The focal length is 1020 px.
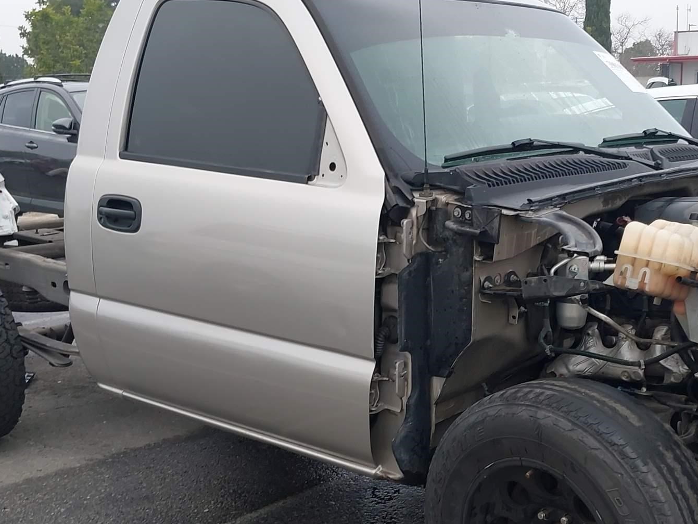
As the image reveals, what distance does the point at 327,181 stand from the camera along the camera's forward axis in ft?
11.1

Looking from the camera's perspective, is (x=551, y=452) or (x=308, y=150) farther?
(x=308, y=150)

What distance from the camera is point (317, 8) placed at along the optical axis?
360 centimetres

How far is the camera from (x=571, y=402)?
9.19 ft

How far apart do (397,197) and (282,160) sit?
0.55 m

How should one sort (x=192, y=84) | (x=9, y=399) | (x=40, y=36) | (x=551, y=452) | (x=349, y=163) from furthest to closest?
(x=40, y=36), (x=9, y=399), (x=192, y=84), (x=349, y=163), (x=551, y=452)

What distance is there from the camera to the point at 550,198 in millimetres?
3112

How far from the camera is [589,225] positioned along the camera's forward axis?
10.0ft

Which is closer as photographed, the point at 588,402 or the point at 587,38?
the point at 588,402

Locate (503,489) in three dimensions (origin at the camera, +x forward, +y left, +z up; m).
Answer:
(2.96, -0.46, -0.68)

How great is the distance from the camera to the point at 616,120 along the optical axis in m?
4.02

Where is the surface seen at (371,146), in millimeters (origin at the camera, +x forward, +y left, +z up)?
(3297, -77, 369)

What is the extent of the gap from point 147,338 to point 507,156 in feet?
5.13

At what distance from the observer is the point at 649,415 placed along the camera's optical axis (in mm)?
2776

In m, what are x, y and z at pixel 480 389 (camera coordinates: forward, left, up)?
(3.46, -0.45, -0.44)

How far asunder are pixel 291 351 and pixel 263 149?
72 centimetres

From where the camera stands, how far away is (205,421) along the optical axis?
4.00m

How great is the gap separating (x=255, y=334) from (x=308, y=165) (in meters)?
0.63

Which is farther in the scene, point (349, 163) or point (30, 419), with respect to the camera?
point (30, 419)

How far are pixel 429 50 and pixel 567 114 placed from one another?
0.61 meters

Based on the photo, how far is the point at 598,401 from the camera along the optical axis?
279cm

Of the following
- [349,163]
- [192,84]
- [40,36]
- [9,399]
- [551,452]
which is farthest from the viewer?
[40,36]

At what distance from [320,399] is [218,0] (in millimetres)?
1544
